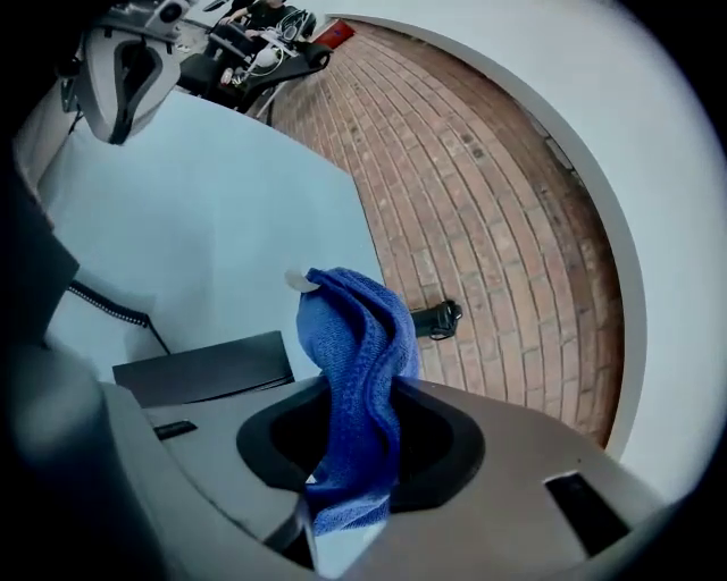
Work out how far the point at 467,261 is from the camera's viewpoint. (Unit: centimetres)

Roughly 43.7 cm.

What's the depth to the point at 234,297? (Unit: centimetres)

Roughly 21.0 cm.

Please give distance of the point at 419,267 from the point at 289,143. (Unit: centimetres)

Roughly 54.1 cm.

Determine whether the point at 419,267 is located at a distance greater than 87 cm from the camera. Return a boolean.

False

